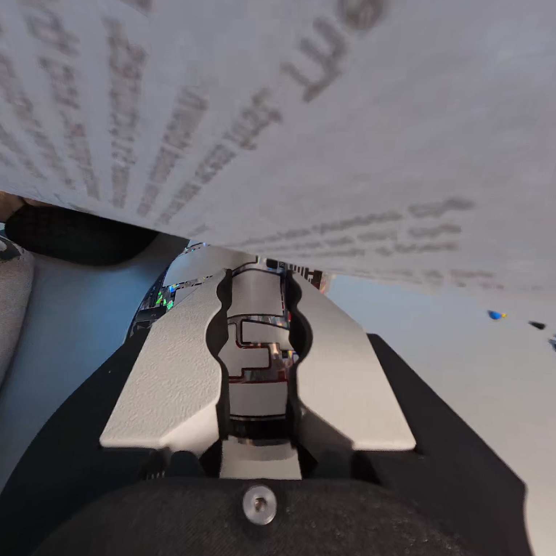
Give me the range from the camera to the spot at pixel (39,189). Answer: 8.5 cm
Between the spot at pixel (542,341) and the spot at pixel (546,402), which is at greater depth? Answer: the spot at pixel (542,341)
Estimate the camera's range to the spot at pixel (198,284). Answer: 15.4 cm
